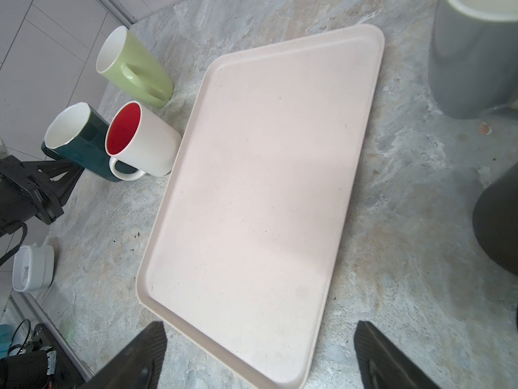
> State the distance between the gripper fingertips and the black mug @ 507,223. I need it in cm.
16.4 cm
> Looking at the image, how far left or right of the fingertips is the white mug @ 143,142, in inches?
left: 6.9 in
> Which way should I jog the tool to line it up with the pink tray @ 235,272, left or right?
left
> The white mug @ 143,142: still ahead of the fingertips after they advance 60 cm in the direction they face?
no
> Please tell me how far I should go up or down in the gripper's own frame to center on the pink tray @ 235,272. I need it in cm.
down: 10.0 cm
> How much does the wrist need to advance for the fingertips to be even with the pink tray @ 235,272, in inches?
5.7 in
